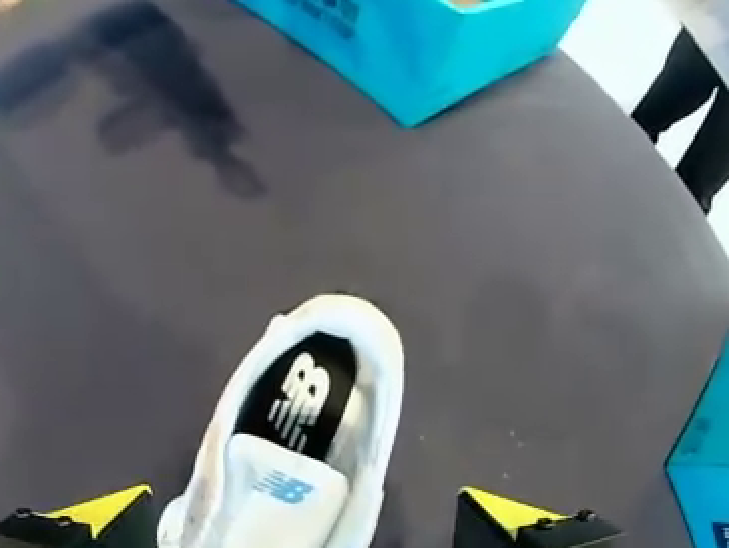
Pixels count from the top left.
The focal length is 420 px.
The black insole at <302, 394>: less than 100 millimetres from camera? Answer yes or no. no
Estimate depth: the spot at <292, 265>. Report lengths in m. ~0.306 metres
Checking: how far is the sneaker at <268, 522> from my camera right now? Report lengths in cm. ~17.1 centimetres
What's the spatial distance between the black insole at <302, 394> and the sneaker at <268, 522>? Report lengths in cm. ~8.0 centimetres
